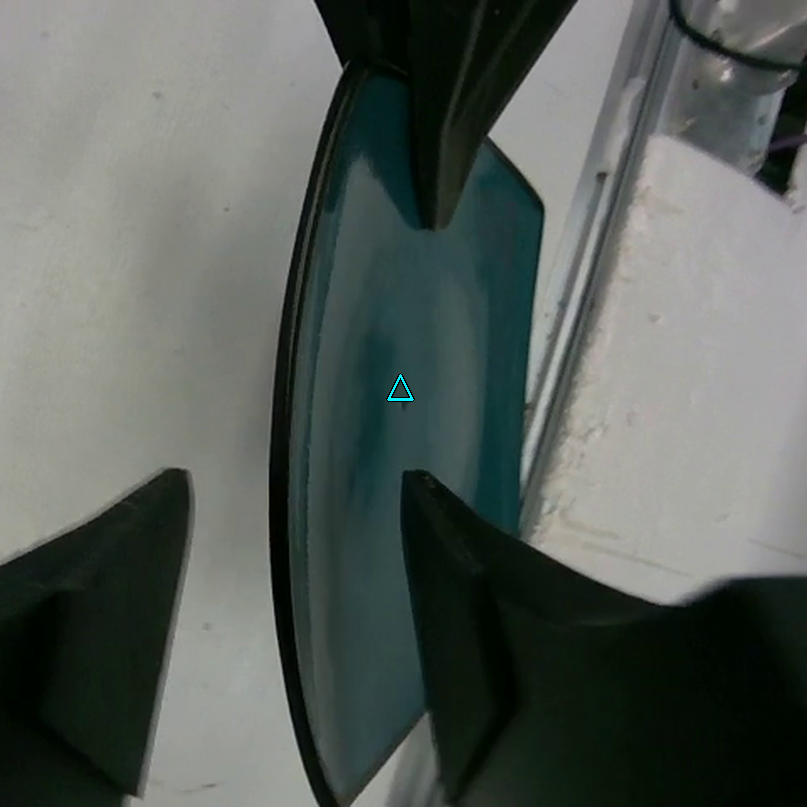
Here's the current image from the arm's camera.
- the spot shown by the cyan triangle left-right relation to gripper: right
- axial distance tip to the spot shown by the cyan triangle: 39 mm
